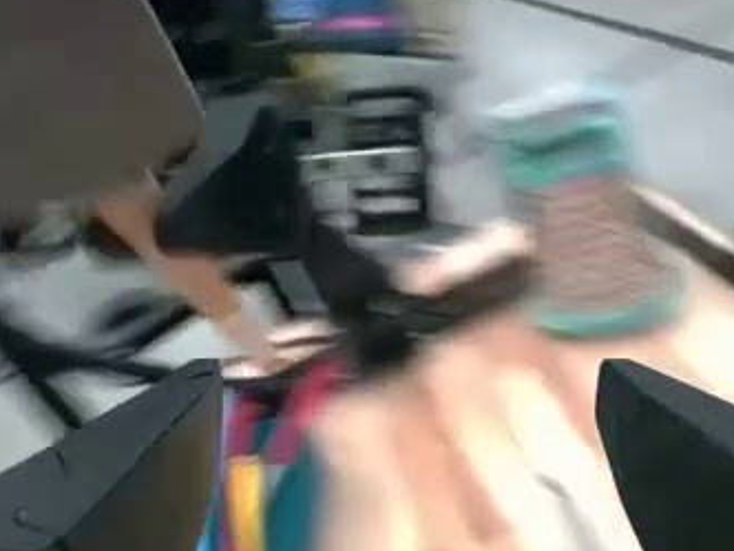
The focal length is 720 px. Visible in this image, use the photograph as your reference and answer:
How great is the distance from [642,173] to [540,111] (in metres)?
2.026

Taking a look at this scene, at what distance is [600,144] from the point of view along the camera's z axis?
669mm

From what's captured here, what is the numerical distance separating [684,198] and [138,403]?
8.148 feet

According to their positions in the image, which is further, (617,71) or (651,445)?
(617,71)

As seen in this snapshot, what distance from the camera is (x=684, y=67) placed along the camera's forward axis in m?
3.026

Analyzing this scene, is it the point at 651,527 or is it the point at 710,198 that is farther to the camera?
the point at 710,198

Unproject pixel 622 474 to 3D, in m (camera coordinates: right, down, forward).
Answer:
(0.035, 0.027, 0.100)

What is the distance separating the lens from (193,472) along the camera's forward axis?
0.294ft

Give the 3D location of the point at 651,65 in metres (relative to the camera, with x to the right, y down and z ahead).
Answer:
(1.255, -0.931, 3.172)

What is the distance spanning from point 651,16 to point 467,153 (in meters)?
1.273

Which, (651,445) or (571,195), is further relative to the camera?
(571,195)

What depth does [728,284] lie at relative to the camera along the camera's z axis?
751 mm

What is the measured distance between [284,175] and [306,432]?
0.519 metres

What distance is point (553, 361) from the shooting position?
764 mm

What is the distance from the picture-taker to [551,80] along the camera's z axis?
343.4cm

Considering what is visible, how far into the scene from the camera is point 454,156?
10.649 feet

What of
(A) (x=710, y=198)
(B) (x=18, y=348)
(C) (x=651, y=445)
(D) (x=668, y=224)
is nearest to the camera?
(C) (x=651, y=445)

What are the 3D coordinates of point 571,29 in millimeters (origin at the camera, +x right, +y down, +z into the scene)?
(1103, -1329, 3867)

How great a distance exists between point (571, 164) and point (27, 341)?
0.593m

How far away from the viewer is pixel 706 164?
95.29 inches

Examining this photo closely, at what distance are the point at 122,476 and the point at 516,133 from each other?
0.665 metres

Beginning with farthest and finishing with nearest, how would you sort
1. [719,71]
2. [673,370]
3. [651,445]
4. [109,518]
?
[719,71] > [673,370] > [651,445] > [109,518]

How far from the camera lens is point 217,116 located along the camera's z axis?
24.9cm
